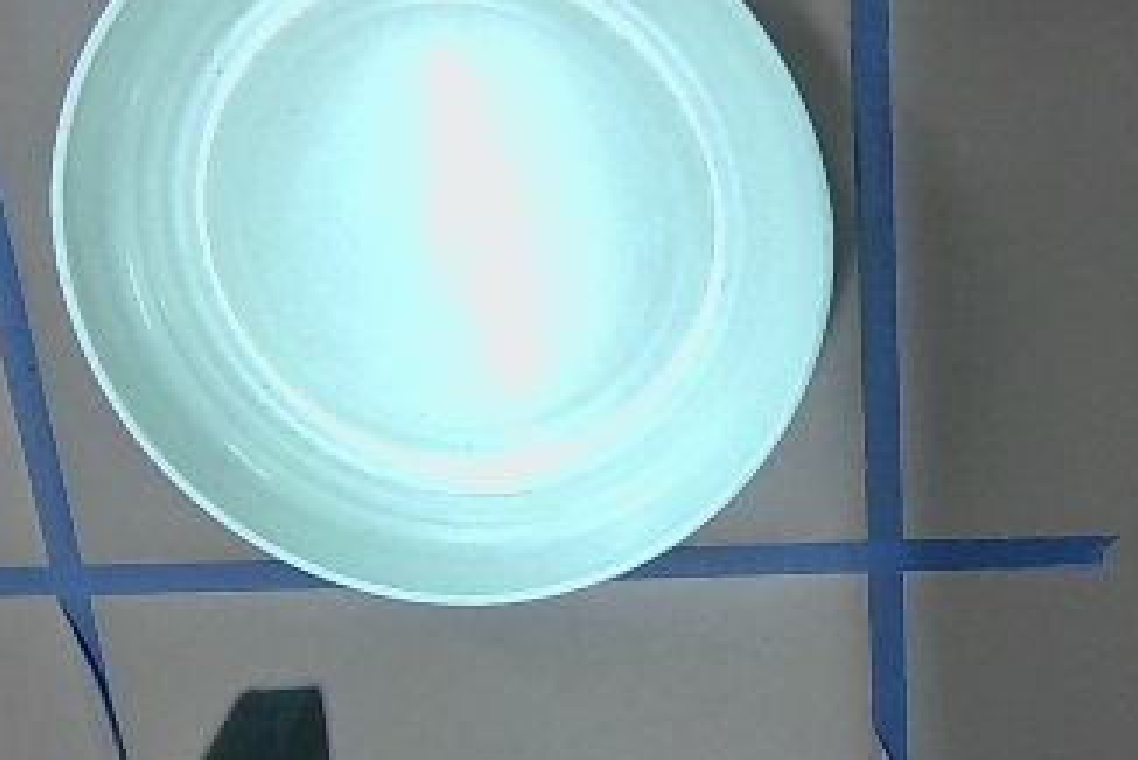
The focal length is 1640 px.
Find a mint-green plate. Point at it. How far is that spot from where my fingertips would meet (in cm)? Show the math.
Where the fingertips would meet: at (817, 722), depth ≈ 15.9 cm
Mint-green plate: at (442, 222), depth ≈ 42.4 cm
Forward = object depth - fingertip depth = 42.4 - 15.9 = 26.5 cm
Right of the fingertips ≈ -7.8 cm
Down from the fingertips ≈ -6.5 cm
Total distance = √(forward² + right² + down²) = √(26.5² + (-7.8)² + (-6.5)²) = 28.4 cm
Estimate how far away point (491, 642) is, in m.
0.476
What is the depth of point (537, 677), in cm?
47.8
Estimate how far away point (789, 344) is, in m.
0.416
